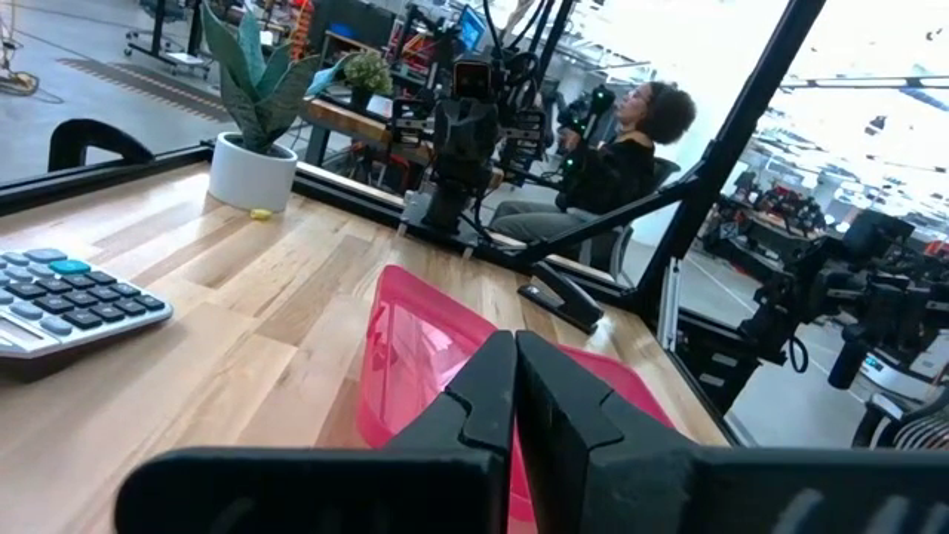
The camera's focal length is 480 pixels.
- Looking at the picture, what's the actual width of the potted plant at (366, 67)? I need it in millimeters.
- around 170 mm
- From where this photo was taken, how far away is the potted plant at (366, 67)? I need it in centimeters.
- around 191.7 cm
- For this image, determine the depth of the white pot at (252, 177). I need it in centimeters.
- around 61.0 cm
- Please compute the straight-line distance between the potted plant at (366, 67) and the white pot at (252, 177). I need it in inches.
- around 58.6 in
